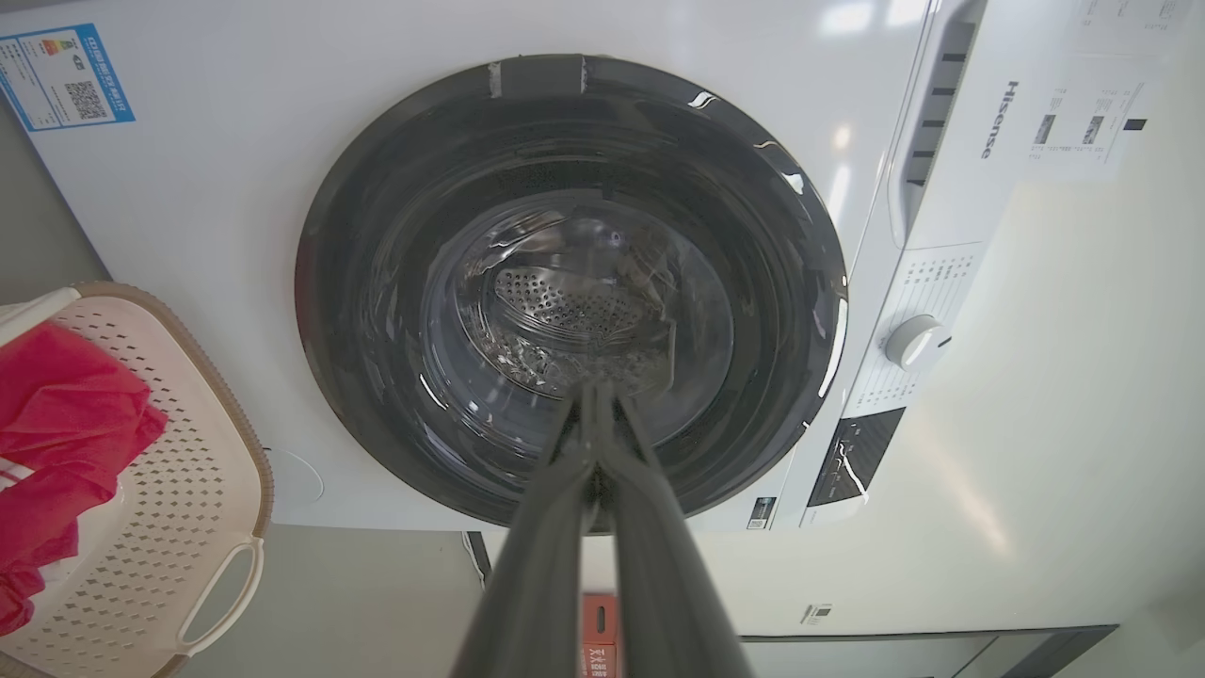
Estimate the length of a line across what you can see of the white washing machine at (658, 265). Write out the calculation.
Physical size ≈ 77.9 cm
Endpoints: (106, 265), (976, 265)
Size in pixels = 976 − 106 = 870 px
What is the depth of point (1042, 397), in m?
0.521
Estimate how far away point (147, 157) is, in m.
0.345
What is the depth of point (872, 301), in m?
0.401
